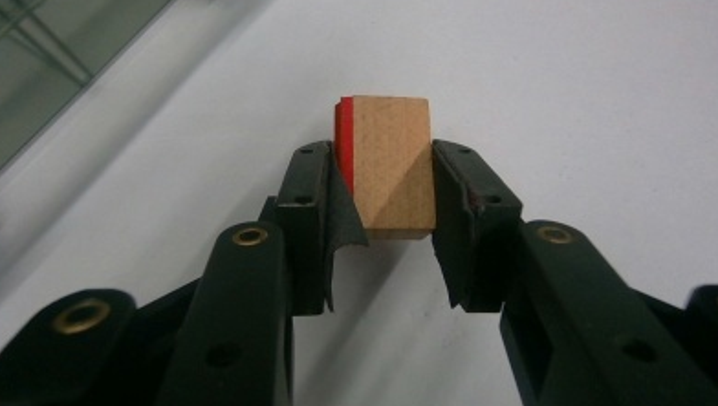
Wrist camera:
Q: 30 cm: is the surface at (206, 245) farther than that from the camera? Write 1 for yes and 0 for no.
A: 0
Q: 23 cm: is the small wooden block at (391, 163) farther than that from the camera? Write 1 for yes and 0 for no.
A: 0
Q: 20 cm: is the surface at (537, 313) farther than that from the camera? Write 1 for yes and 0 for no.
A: 0
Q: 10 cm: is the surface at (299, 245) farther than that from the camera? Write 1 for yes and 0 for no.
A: 0
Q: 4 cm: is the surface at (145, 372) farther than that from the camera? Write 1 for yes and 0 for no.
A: 1
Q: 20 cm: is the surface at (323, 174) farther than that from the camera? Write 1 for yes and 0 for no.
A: 0
